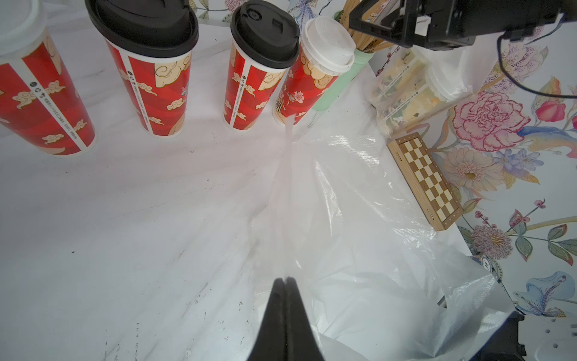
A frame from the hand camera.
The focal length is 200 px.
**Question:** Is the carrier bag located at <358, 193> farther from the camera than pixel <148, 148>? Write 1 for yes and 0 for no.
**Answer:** 1

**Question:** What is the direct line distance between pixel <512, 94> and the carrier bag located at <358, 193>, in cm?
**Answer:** 44.1 cm

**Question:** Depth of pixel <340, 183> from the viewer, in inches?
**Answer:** 17.2 in

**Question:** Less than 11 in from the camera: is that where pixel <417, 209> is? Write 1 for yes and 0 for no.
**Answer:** 0

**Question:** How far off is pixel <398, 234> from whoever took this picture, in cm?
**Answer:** 45.6 cm

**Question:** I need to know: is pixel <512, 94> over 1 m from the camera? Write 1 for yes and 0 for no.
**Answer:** 0

